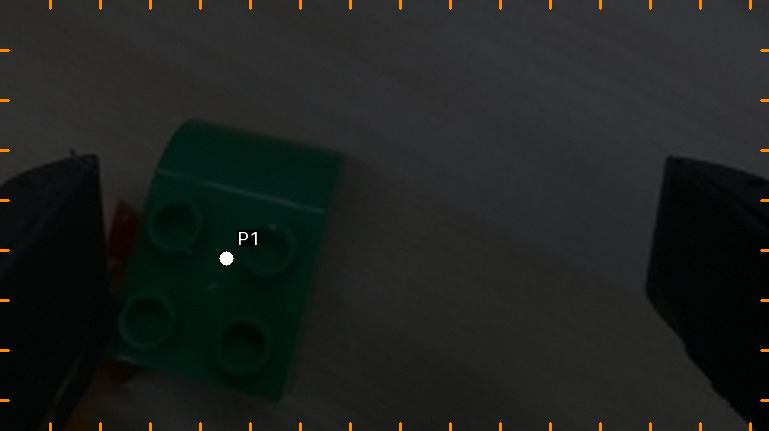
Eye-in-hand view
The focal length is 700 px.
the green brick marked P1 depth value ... 11.9 centimetres
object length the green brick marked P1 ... 4.4 centimetres
